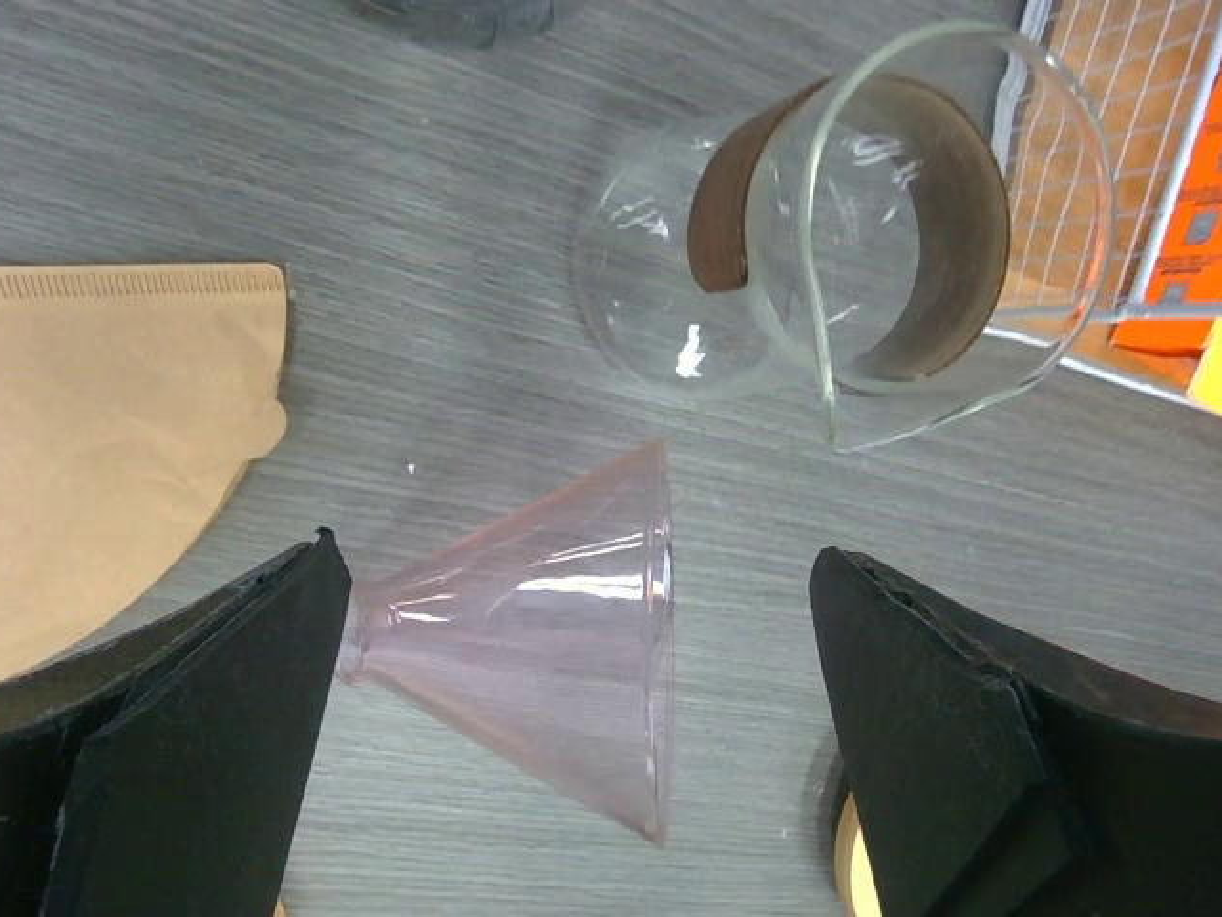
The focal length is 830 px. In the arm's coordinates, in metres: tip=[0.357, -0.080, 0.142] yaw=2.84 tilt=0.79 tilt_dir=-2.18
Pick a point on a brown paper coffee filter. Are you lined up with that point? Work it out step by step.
Brown paper coffee filter: pixel (37, 432)
Where the gripper would land if lowered straight down: (471, 469)
Error right in the image ≈ -0.120 m
Error up in the image ≈ 0.016 m
Image right, in the arm's axes = (cos(yaw), sin(yaw)) = (cos(2.84), sin(2.84)) = (-0.955, 0.297)
Image up, in the arm's axes = (-sin(yaw), cos(yaw)) = (-0.297, -0.955)
Move = error right × image right + error up × image up = -0.120 × (-0.955, 0.297) + 0.016 × (-0.297, -0.955) = (0.110, -0.051) m
Target = tip + move = (0.357, -0.080) + (0.110, -0.051) = (0.467, -0.131) m
Distance to move = √(0.110² + (-0.051)²) = 0.121 m
Lined up (within 0.02 m)? 0.121 ≥ 0.02, so no
